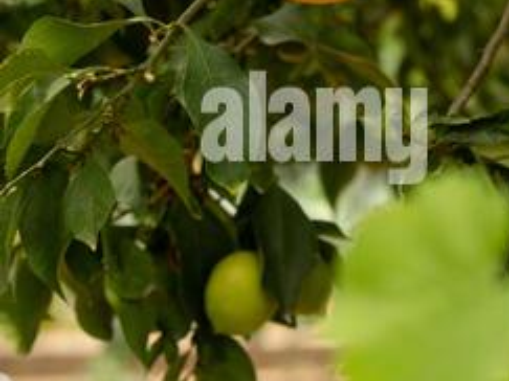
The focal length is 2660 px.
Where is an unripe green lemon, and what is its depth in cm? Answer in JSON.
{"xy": [237, 296], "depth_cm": 165.9}
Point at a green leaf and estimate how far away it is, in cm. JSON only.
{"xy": [434, 321], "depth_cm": 83.1}
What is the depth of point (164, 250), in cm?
173.2
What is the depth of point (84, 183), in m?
1.45
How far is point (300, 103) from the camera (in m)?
1.74
